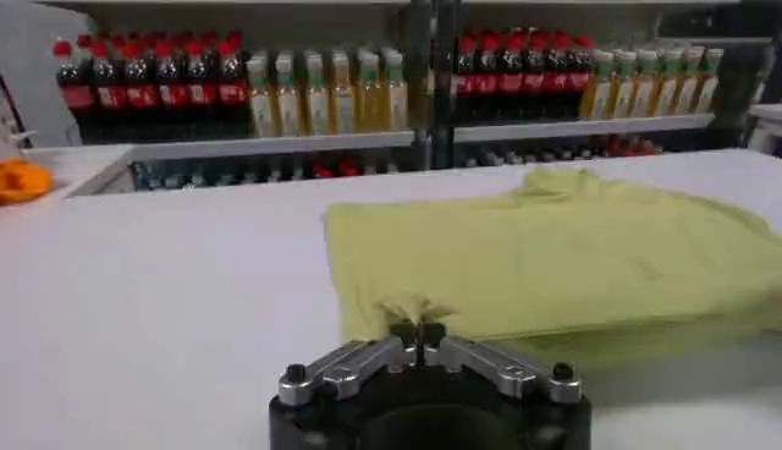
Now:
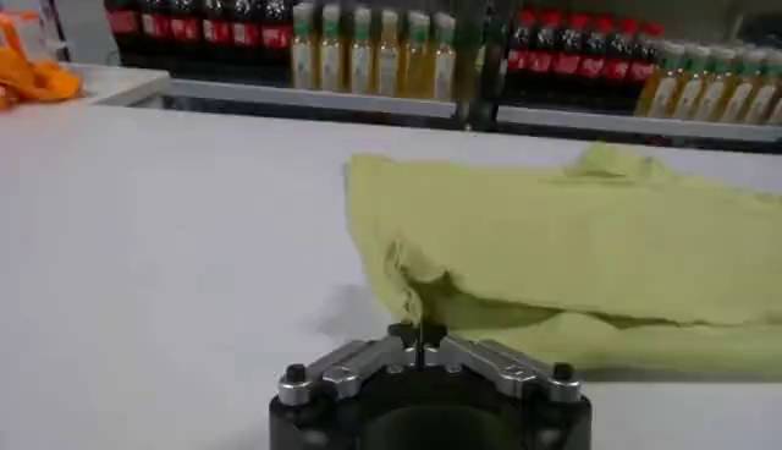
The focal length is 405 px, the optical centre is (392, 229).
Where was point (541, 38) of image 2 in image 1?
[484, 61]
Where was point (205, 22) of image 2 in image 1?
[162, 87]
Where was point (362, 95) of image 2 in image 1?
[324, 136]
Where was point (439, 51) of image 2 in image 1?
[391, 85]
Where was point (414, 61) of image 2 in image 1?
[369, 97]
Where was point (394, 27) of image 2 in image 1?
[346, 69]
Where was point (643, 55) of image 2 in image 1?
[578, 65]
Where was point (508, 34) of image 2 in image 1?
[454, 62]
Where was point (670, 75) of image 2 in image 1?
[604, 80]
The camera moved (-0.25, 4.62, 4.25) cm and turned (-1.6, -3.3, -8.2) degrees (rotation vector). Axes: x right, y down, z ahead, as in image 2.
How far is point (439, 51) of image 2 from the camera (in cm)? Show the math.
Same point in image 1: (391, 85)
Lens distortion: small
With the camera's turn undone = (391, 85) rotated by (1.6, 3.3, 8.2) degrees = (436, 75)
Disparity in y = 75 - 51 = 24 px
Pixels from centre = 75 - 229 = -154 px
Depth = (focal length * move down - pixels from centre * move ahead) / disparity = (405 * 4.62 - (-154) * 4.25) / 24 = (1871.1 - (-654.5)) / 24 = 2525.6 / 24 = 105.2 cm
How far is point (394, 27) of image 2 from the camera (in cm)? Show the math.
Same point in image 1: (346, 69)
Lens distortion: small
With the camera's turn undone = (346, 69) rotated by (1.6, 3.3, 8.2) degrees = (393, 53)
Disparity in y = 53 - 27 = 26 px
Pixels from centre = 53 - 229 = -176 px
Depth = (focal length * move down - pixels from centre * move ahead) / disparity = (405 * 4.62 - (-176) * 4.25) / 26 = (1871.1 - (-748)) / 26 = 2619.1 / 26 = 100.7 cm
